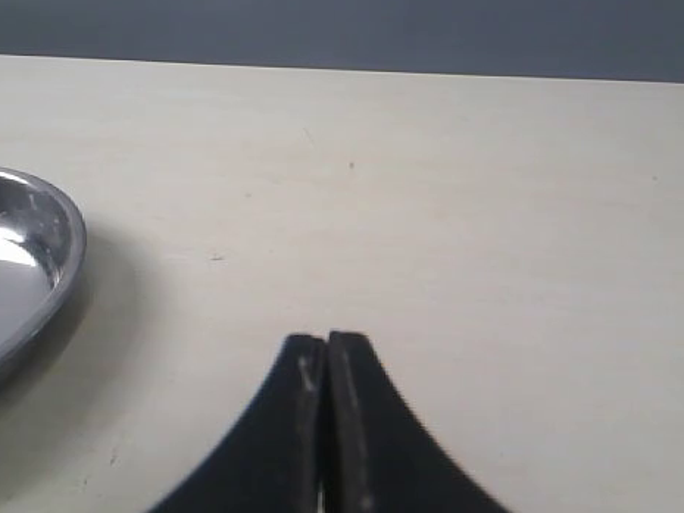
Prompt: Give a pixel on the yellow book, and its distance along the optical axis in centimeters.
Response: I can't see the yellow book here.

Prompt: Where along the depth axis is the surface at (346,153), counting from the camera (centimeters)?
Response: The surface at (346,153) sits 49.5 cm from the camera.

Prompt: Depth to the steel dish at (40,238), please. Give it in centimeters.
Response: The camera depth at the steel dish at (40,238) is 38.7 cm.

